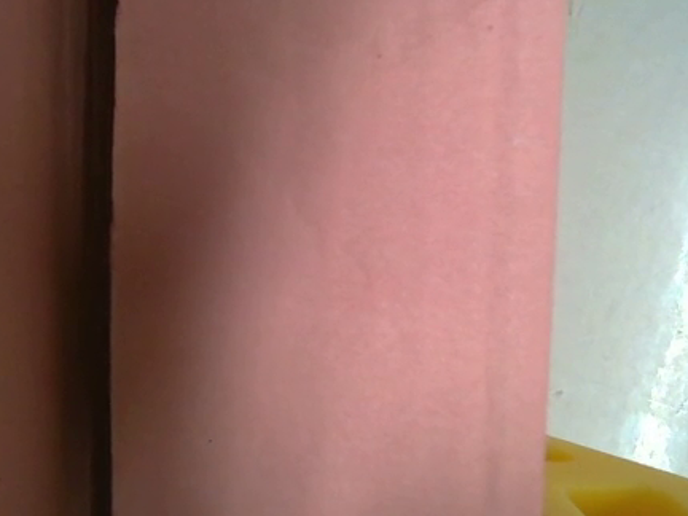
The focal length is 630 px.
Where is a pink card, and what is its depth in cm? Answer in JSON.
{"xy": [343, 23], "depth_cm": 5.4}
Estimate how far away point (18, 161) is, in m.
0.057
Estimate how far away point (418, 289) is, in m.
0.056
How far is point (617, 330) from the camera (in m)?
0.159
